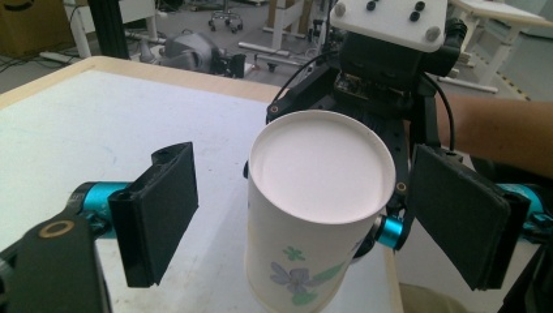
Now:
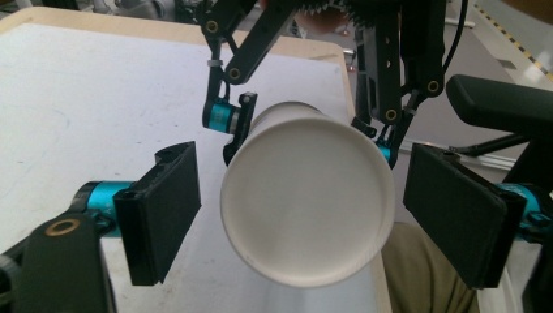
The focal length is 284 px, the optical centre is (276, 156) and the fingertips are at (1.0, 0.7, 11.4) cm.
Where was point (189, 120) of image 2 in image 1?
[222, 166]
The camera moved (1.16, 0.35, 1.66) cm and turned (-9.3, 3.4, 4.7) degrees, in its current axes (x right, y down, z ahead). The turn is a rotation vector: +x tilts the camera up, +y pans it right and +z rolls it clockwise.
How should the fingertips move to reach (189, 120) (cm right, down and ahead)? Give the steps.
Same point in image 1: (222, 166)
Lens distortion: small
With the camera's turn undone = (222, 166) rotated by (9.3, -3.4, -4.7) degrees = (203, 125)
Shift in x = 203 - 189 = 14 px
Pixels from centre = 203 - 276 = -73 px
Depth = (focal length * move right - pixels from centre * move ahead) / shift = (284 * 1.16 - (-73) * 1.66) / 14 = (329.44 - (-121.18)) / 14 = 450.62 / 14 = 32.2 cm
Right of the camera = (x - centre x) * depth / focal length = (189 - 276) * 32.2 / 284 = -9.9 cm
Down from the camera = (y - centre y) * depth / focal length = (120 - 156) * 32.2 / 284 = -4.1 cm
Offset = (right, down, depth) - fingertips = (-9.9, -4.1, 32.2) - (1.0, 0.7, 11.4) = (-10.9, -4.8, 20.8) cm
Between the fingers? no
